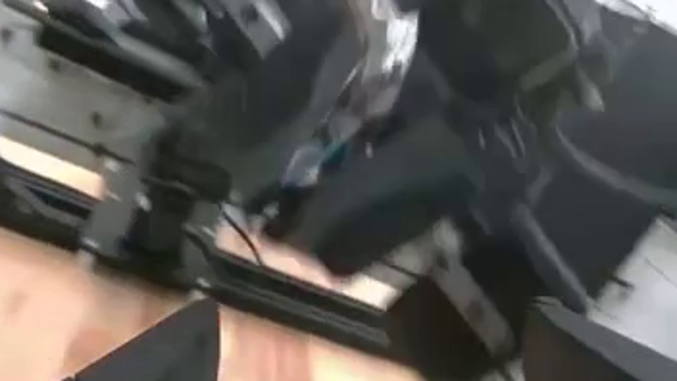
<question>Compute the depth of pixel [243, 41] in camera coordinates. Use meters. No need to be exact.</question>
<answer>roughly 0.21 meters</answer>
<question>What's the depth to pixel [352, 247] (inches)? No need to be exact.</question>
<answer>roughly 8 inches</answer>
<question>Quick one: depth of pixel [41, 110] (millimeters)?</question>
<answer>roughly 3030 millimeters</answer>
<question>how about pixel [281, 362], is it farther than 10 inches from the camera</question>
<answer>yes</answer>
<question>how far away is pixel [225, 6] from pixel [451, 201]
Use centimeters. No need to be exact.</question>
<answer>roughly 10 centimeters</answer>
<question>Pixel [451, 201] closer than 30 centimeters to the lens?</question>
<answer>yes</answer>
